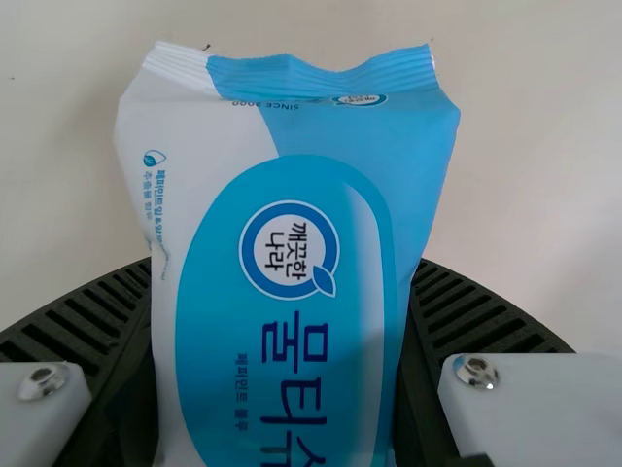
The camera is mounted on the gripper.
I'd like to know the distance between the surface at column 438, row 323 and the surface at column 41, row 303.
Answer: approx 16.7 centimeters
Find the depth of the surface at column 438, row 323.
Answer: The surface at column 438, row 323 sits about 8.6 centimeters away.
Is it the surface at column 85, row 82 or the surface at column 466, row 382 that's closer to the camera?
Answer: The surface at column 466, row 382 is in front.
